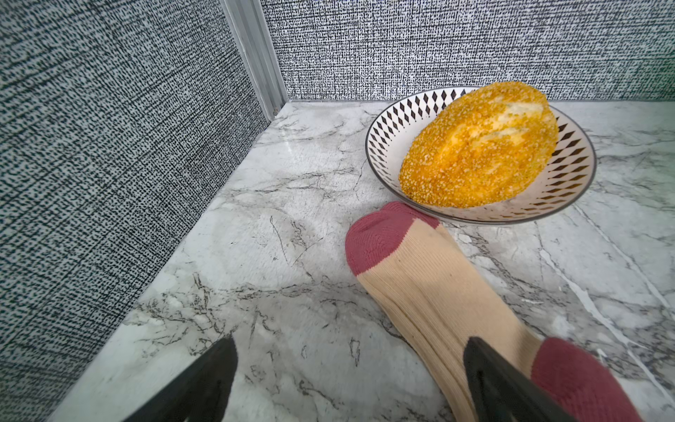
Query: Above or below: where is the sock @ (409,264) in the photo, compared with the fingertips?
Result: above
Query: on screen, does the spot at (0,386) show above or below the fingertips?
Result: below
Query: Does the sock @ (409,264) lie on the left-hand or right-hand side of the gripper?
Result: right
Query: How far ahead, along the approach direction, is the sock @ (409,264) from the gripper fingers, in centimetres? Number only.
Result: 7.3
